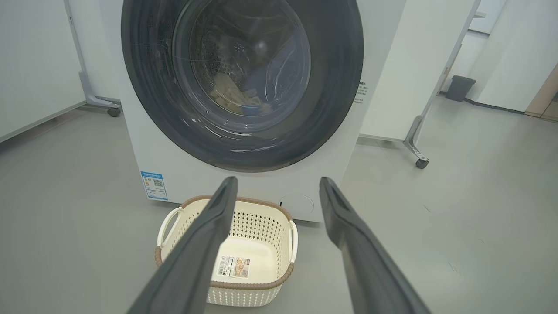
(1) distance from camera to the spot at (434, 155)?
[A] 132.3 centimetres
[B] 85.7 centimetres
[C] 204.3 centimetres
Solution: [A] 132.3 centimetres
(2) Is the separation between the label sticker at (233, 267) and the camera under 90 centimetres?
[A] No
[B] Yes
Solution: [B] Yes
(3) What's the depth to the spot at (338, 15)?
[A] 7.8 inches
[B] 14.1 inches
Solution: [B] 14.1 inches
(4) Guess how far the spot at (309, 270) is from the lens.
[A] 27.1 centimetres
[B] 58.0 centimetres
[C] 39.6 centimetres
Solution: [B] 58.0 centimetres
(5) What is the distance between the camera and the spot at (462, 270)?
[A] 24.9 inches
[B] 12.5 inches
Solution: [A] 24.9 inches
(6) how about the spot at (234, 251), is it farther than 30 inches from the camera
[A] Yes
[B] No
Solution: [B] No
